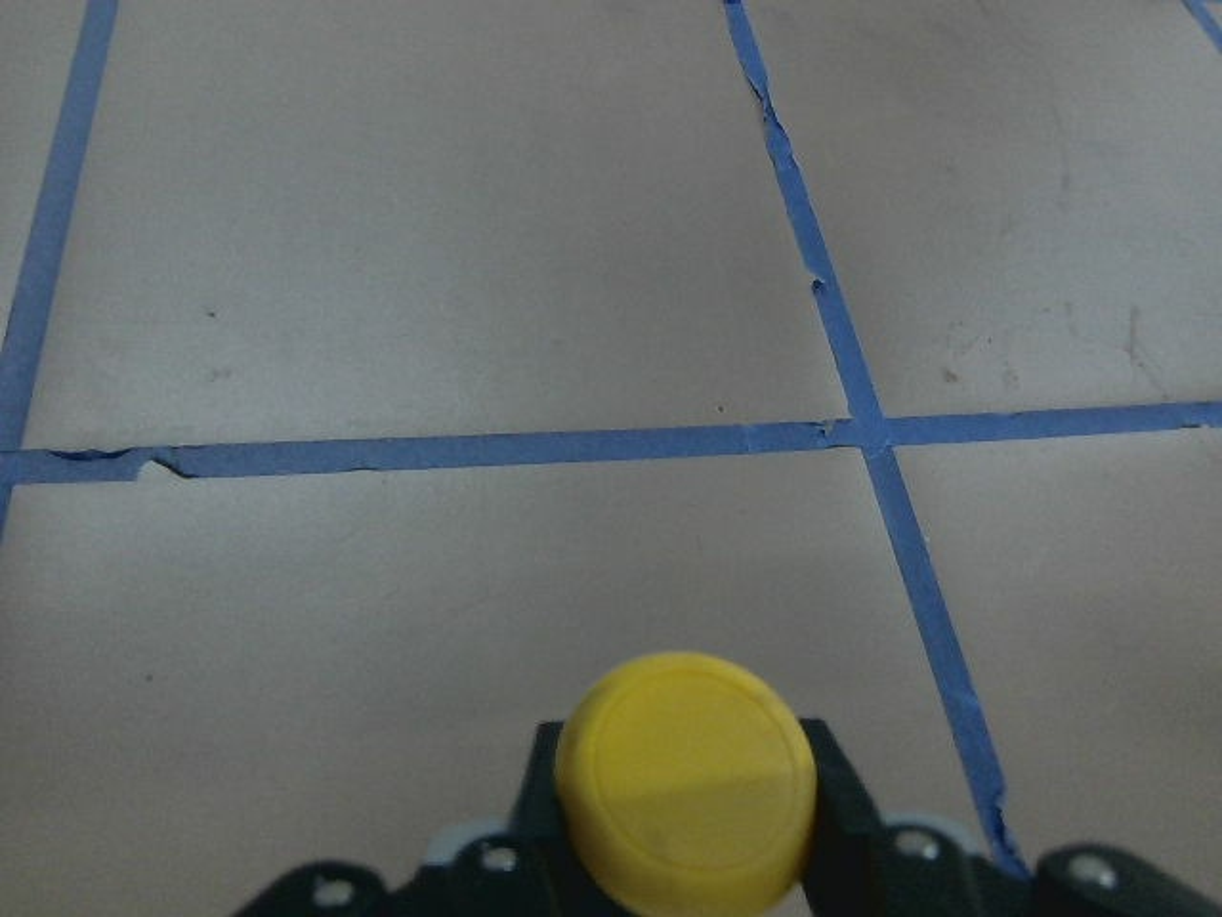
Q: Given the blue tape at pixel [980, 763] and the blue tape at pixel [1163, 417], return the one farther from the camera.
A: The blue tape at pixel [1163, 417] is deeper.
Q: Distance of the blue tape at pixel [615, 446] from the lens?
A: That's 257 mm.
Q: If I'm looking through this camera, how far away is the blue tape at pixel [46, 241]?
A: It's 267 mm away.
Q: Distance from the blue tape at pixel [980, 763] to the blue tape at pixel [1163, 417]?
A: Just about 143 mm.
